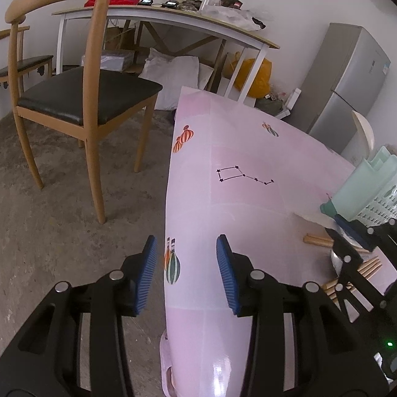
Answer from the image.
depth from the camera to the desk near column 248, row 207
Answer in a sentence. Seen from the camera, the desk near column 248, row 207 lies at a depth of 18.4cm.
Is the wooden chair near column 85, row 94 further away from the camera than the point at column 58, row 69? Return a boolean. False
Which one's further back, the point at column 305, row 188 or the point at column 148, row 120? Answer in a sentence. Comparing the point at column 305, row 188 with the point at column 148, row 120, the object at greater depth is the point at column 148, row 120.
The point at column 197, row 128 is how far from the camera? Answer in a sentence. The point at column 197, row 128 sits 28.2cm from the camera.
